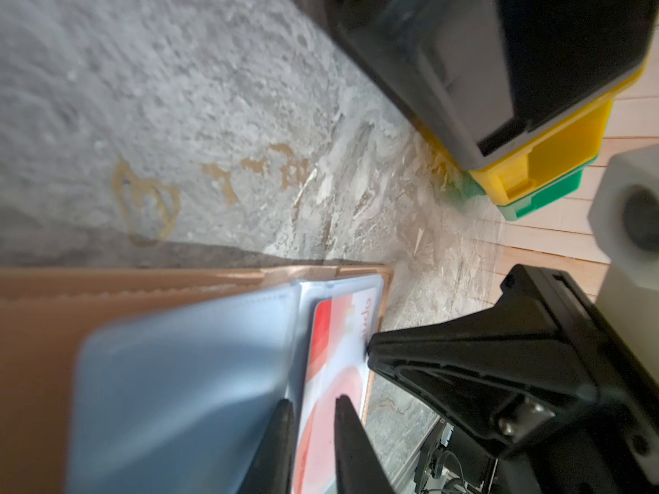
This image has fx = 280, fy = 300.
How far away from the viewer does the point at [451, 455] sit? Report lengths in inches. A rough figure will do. approx. 16 inches
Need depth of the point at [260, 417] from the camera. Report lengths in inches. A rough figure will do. approx. 4 inches
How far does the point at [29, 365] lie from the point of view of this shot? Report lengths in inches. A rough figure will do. approx. 2 inches
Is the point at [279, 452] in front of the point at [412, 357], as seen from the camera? yes
